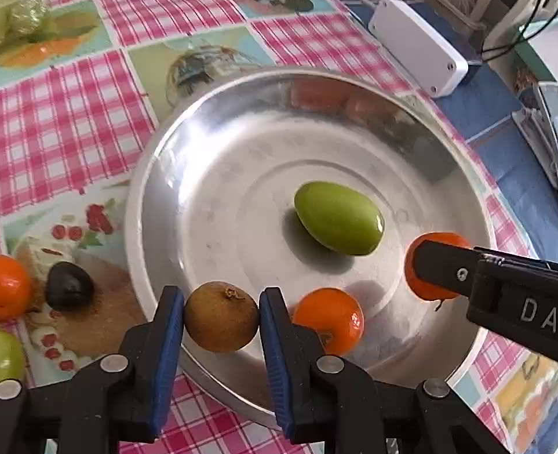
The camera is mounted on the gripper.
camera depth of the point at (444,96): 33.0 centimeters
the point at (263,261) depth (from camera): 20.9 centimeters
the point at (144,184) depth: 17.6 centimeters
